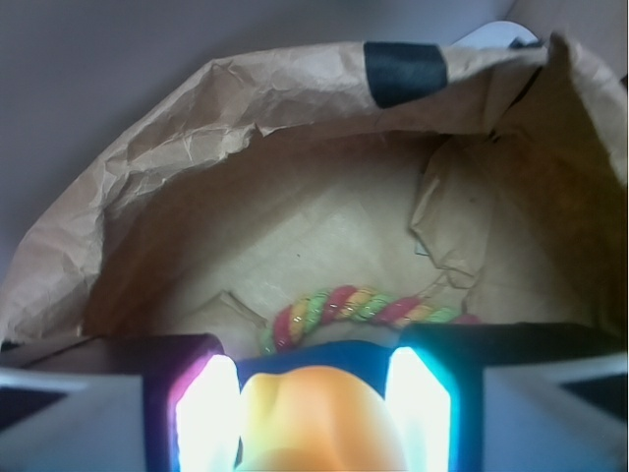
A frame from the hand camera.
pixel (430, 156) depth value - 0.181 meters
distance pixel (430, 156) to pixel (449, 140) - 0.014 meters
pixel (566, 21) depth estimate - 0.168 meters
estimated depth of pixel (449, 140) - 0.180 meters
